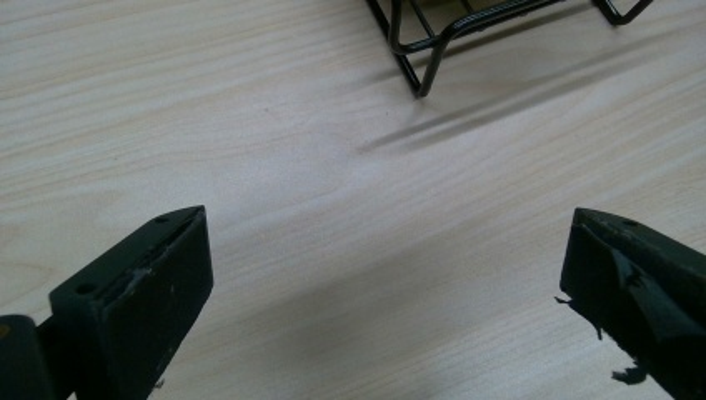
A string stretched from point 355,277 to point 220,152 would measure 7.7 centimeters.
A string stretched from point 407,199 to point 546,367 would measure 8.1 centimeters.
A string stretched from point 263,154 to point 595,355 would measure 15.1 centimeters.
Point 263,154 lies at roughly 15.2 centimeters from the camera.
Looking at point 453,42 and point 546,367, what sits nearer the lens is point 546,367.
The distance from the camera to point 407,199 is 14.9 centimeters.
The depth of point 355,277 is 14.0 centimeters.
